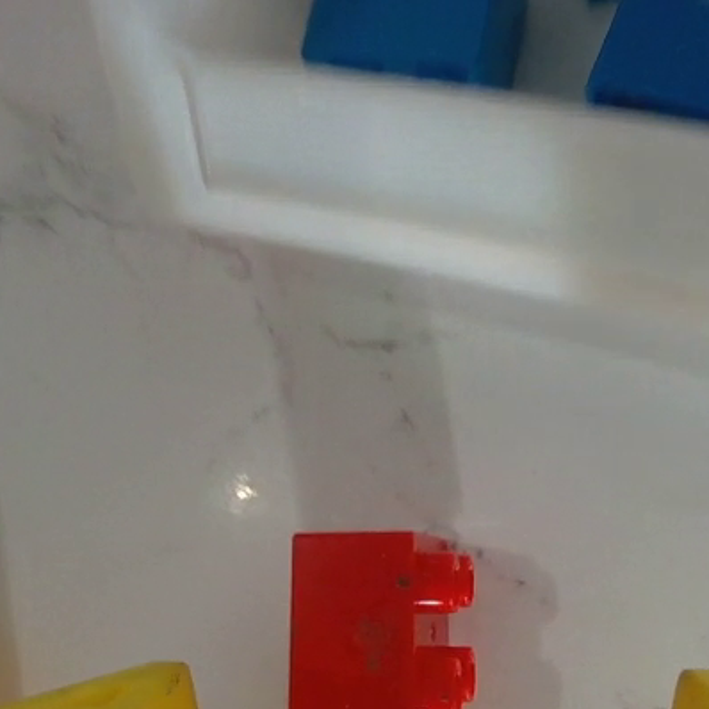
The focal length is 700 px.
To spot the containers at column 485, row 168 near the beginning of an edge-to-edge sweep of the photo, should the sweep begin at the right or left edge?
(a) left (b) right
(b) right
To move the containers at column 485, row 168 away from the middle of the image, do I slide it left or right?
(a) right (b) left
(a) right
